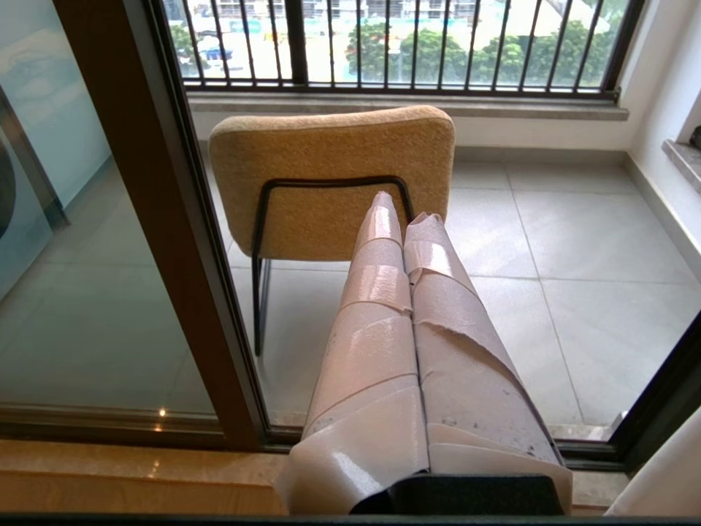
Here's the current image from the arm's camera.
pixel (667, 234) range from camera ... 1.93 m
more remote of the chair at pixel (331, 183) and pixel (201, 48) ... pixel (201, 48)
measured depth of the balcony door at pixel (170, 241) ... 0.80 m
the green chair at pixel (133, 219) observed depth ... not found
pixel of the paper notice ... not in the image
